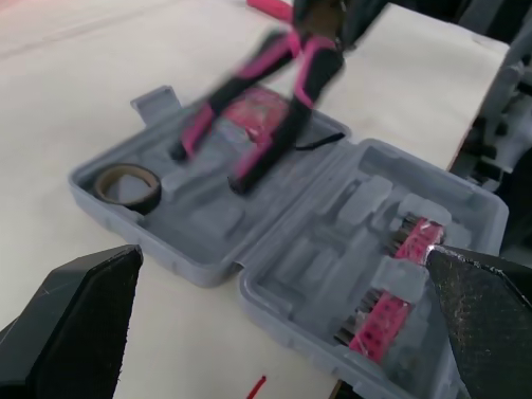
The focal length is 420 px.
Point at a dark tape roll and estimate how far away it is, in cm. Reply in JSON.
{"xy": [143, 205], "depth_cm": 26.3}
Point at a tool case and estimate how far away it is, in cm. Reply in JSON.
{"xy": [305, 240], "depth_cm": 26.5}
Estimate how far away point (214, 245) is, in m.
0.255
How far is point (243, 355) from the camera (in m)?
0.214
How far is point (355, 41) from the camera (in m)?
0.231
